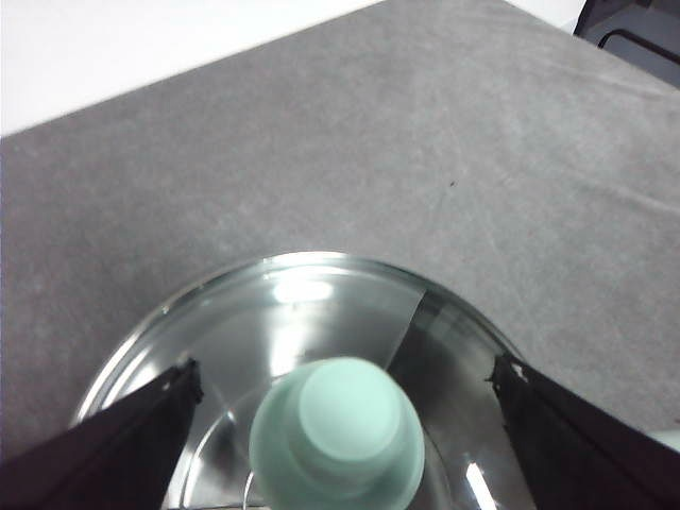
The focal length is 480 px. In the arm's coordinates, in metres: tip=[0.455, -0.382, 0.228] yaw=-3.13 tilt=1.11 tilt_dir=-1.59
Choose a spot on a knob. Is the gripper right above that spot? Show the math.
Knob: pixel (337, 432)
Spot straight below the gripper: (350, 379)
Gap right in the picture: about -0.003 m
Gap up in the picture: about -0.012 m
Picture right, in the arm's axes = (cos(yaw), sin(yaw)) = (cos(-3.13), sin(-3.13)) = (-1.000, -0.012)
Picture up, in the arm's axes = (-sin(yaw), cos(yaw)) = (0.012, -1.000)
Move = gap right * picture right + gap up * picture up = -0.003 * (-1.000, -0.012) + (-0.012) * (0.012, -1.000) = (0.003, 0.012) m
Target = tip + move = (0.455, -0.382) + (0.003, 0.012) = (0.458, -0.370) m
Length of the move = sqrt(0.003^2 + 0.012^2) = 0.012 m
Lined up (within 0.02 m)? 0.012 < 0.02, so yes
